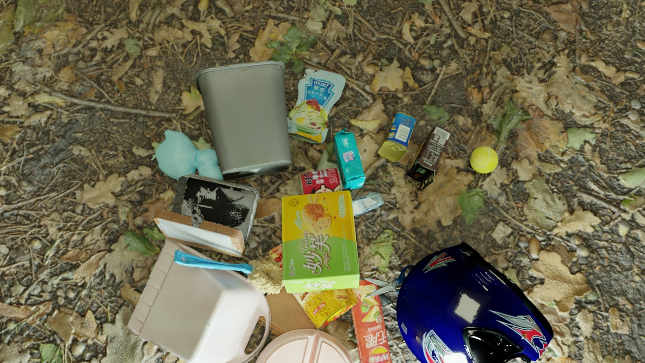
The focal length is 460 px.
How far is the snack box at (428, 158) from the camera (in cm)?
108.6
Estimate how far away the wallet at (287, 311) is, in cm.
102.7
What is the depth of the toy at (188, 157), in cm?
107.8
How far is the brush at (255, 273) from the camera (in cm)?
95.1
